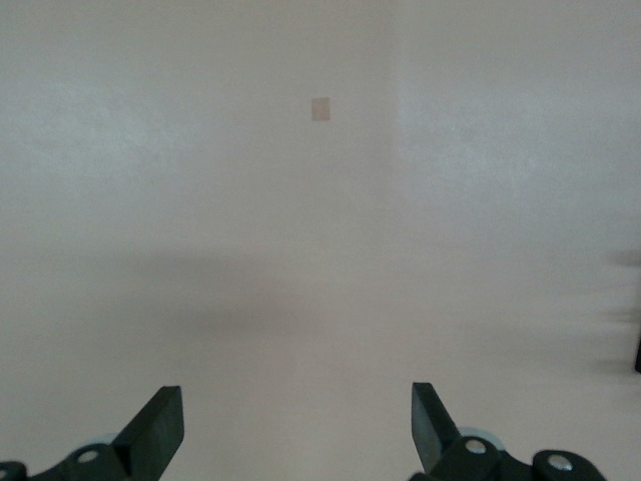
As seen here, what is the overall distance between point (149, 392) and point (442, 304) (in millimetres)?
446

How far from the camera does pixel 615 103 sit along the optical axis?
491 millimetres

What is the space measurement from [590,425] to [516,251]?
27.6 centimetres

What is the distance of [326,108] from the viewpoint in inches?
20.07

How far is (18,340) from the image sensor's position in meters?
0.574

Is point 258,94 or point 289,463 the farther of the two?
point 289,463

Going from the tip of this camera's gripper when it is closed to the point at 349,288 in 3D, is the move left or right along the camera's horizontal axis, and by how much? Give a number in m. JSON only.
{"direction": "right", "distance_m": 0.045}

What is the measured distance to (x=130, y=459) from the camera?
4.44 inches

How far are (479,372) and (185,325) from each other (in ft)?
1.389

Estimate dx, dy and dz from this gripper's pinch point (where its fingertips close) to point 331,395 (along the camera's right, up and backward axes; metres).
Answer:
(0.021, -0.155, -0.396)

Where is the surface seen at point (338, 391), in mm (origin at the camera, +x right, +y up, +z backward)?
(21, -211, -559)

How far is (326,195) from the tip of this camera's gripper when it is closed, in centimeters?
38.3

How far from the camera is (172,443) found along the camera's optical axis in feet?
0.457

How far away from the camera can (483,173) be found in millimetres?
511

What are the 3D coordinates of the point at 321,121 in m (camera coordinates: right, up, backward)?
(-0.004, 0.163, -0.512)

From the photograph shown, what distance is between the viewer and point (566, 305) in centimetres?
52.7

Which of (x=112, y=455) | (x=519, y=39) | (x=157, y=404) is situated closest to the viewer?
(x=112, y=455)

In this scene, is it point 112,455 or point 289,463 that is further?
point 289,463

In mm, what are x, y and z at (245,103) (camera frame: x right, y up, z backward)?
(-103, 188, -514)

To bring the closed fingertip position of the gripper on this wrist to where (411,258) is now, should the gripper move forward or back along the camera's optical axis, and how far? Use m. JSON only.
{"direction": "forward", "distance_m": 0.365}

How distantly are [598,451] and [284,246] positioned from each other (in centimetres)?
53.4

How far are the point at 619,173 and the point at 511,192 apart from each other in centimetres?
14.0

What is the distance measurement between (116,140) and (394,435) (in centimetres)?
57.3

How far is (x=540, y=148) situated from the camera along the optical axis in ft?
1.650

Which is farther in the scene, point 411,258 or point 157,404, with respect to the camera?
point 411,258

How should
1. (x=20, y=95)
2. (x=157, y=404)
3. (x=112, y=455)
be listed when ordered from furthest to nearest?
(x=20, y=95), (x=157, y=404), (x=112, y=455)

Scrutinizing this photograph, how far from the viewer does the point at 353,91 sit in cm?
50.5
